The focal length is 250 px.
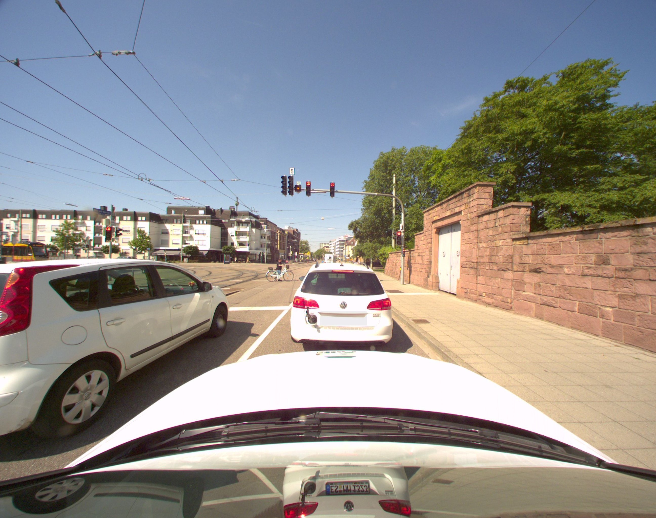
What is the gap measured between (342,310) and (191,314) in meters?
2.36

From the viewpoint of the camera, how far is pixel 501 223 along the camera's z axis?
679cm

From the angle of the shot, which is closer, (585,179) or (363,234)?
(585,179)

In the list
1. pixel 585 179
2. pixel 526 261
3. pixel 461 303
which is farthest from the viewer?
pixel 585 179

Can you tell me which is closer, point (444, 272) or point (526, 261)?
point (526, 261)

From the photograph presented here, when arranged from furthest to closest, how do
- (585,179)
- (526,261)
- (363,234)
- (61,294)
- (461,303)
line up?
1. (363,234)
2. (585,179)
3. (461,303)
4. (526,261)
5. (61,294)

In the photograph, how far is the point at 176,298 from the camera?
3570 millimetres

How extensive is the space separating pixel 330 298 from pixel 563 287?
488cm

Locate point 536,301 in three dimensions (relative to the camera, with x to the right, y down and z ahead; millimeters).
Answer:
(4689, 999, 5640)

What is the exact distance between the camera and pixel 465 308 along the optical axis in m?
6.91

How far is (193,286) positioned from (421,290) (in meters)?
9.79

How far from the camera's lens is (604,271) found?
423cm

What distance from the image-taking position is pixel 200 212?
6813 centimetres

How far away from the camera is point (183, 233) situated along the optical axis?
2569 inches

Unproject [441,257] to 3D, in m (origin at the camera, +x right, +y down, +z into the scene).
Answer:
(4.97, 0.00, 11.17)

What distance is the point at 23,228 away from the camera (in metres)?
61.5

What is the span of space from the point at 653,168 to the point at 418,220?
38.1 feet

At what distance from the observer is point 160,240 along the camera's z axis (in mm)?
65255

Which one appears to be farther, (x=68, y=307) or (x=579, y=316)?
(x=579, y=316)

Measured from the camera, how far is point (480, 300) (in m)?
7.74

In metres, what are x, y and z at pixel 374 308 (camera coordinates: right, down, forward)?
(0.66, 0.79, 3.89)

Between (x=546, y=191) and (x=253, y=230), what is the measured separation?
67.4m

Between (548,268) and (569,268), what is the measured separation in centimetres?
48
